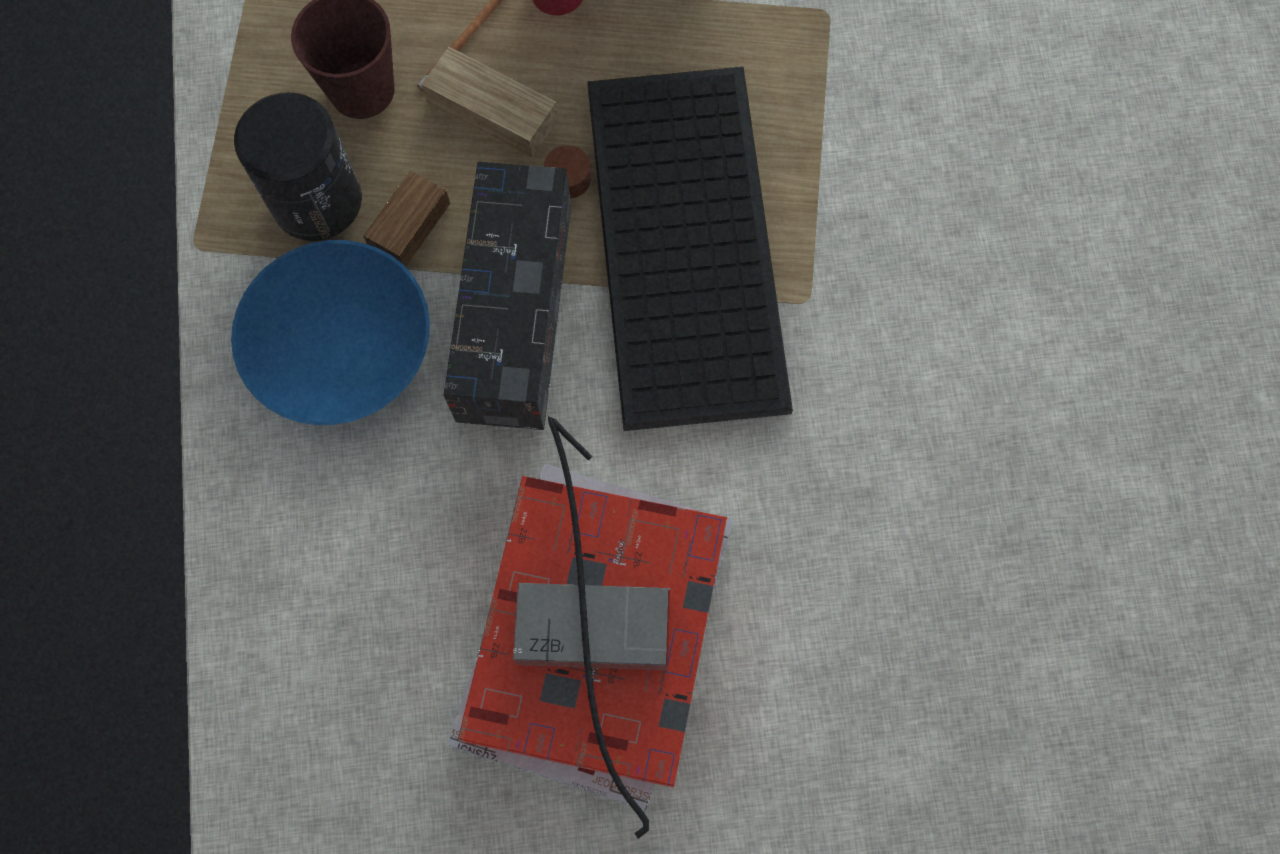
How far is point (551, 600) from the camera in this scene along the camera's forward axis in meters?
0.944

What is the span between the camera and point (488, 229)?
1.036 m

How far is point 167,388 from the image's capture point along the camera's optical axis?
192.3 centimetres

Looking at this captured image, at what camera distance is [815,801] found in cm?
97.4

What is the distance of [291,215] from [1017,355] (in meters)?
0.574

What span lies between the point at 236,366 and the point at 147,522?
0.916m

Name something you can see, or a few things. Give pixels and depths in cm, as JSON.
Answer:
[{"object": "box", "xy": [612, 626], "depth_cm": 93.8}]

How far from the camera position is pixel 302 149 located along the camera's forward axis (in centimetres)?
100.8

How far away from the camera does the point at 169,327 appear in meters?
1.951

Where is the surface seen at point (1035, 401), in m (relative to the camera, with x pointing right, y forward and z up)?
(0.305, 1.061, 0.020)

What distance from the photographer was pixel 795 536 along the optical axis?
1.031 metres

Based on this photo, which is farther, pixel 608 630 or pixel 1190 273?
pixel 1190 273

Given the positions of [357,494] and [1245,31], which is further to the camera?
[1245,31]

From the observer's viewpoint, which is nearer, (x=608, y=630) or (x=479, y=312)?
(x=608, y=630)

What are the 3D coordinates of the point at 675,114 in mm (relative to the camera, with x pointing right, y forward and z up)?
(29, 1119, 254)

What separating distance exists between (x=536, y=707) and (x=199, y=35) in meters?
0.644

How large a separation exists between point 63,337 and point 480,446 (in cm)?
114.0

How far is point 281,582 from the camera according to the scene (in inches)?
40.35
